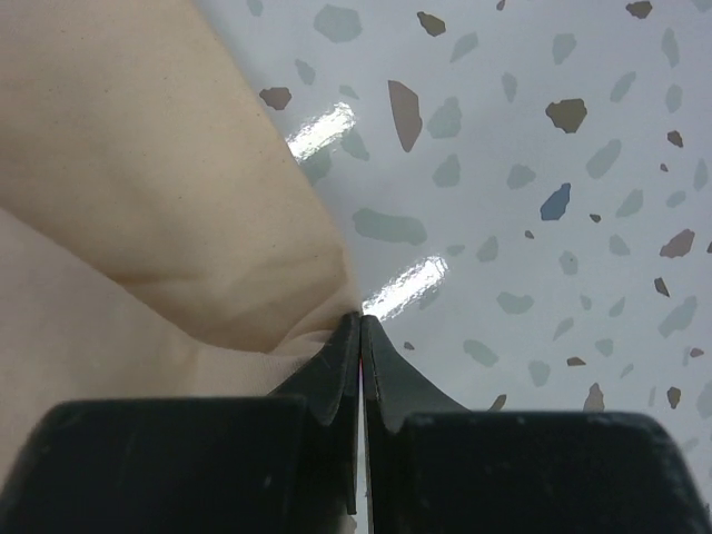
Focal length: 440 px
How far into the scene is the cloth wrap near (145, 200), counting from the camera in centimetres? No need to be exact. Answer: ~15 cm
In this image, is the spot at pixel (554, 386) over 30 cm away from the camera? Return a boolean. Answer: false
How much distance separates the camera from the spot at pixel (630, 21) in centimetres? No need to be exact. Answer: ~19 cm
Tell me how far into the scene the spot at pixel (189, 193) sits, measured from the camera. (Unit: centimetres) No need to be exact. Answer: ~16 cm
Tell me the distance from the viewpoint to the spot at pixel (490, 217). (Unit: centimetres) No need to be exact. Answer: ~19 cm
does the camera sit more than 10 cm from the spot at pixel (340, 32)
Return a boolean. Answer: true
How do the spot at pixel (631, 264) and the spot at pixel (91, 126) compare, which is closer to the camera? Answer: the spot at pixel (91, 126)
